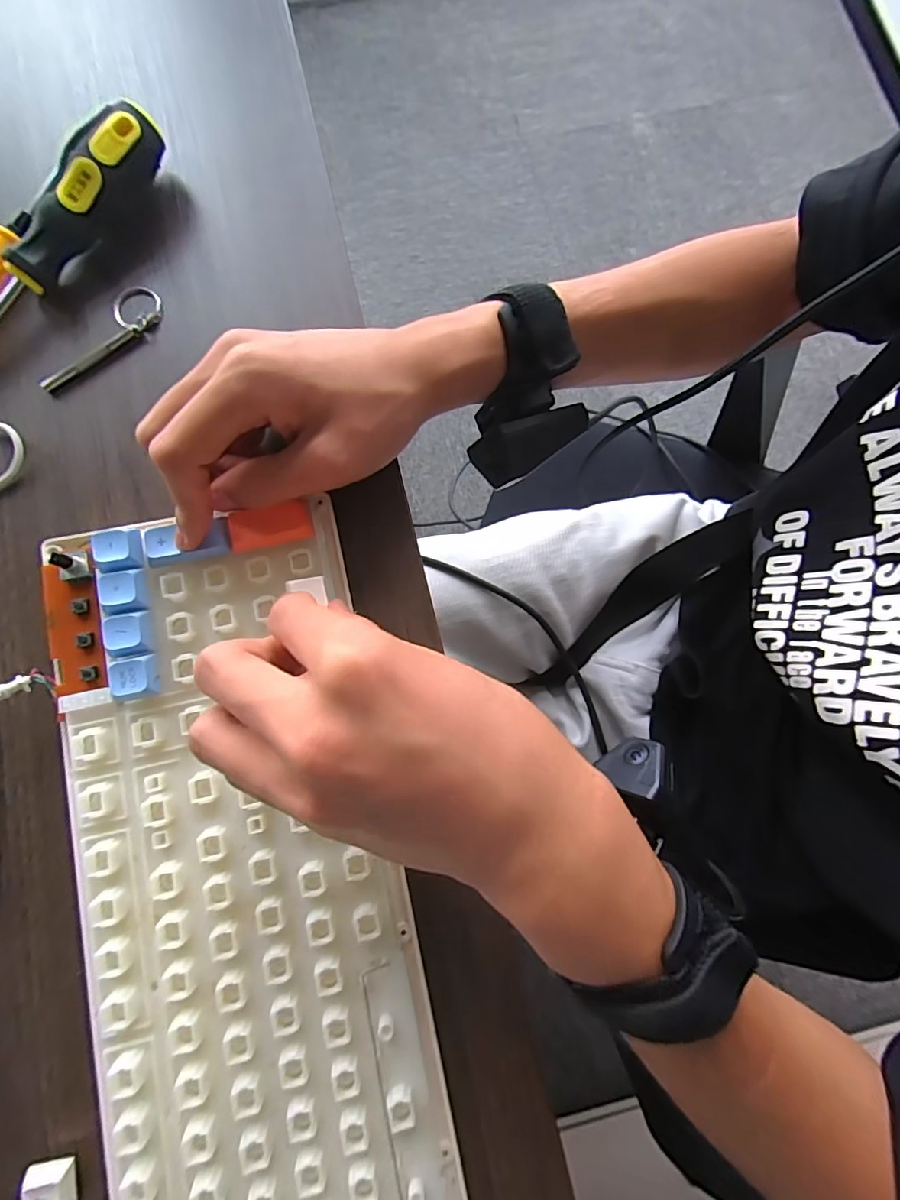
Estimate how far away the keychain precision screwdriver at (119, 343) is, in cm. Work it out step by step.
Opposite edges: (54, 396), (157, 294)
Physical span across the line of sight ≈ 7.7 cm
Span in the image = sqrt((157 - 54)^2 + (396 - 294)^2) = 145 px
Focal length ≈ 500 px
Depth = focal length * physical span / span in the image = 500 * 7.7 / 145 = 26.6 cm
